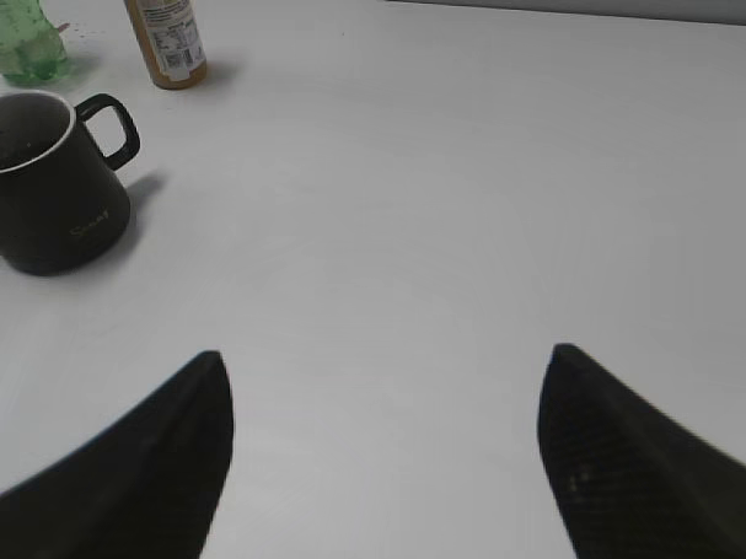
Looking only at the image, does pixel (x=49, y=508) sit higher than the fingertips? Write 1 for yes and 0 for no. 0.
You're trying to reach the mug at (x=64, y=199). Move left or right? Left.
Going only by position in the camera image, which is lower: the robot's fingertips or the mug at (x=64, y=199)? The robot's fingertips.
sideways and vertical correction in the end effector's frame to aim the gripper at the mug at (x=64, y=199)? Left: 19.3 cm and down: 3.9 cm.
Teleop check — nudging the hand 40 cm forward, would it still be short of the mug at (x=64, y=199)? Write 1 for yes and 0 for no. 0
